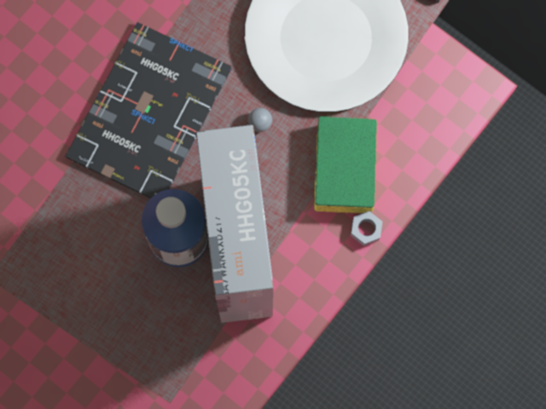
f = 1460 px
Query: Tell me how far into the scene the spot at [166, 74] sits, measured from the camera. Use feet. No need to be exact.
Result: About 6 ft
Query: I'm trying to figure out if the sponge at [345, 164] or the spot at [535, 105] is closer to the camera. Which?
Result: The sponge at [345, 164]
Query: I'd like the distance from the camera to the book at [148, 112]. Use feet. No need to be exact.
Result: About 5 ft
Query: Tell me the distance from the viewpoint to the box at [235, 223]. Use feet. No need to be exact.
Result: About 5 ft
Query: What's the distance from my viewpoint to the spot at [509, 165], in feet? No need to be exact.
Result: About 9 ft
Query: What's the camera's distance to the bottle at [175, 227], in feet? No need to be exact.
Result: About 5 ft
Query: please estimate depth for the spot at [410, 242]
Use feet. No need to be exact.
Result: About 8 ft
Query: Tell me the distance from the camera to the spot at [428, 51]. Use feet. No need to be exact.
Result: About 6 ft
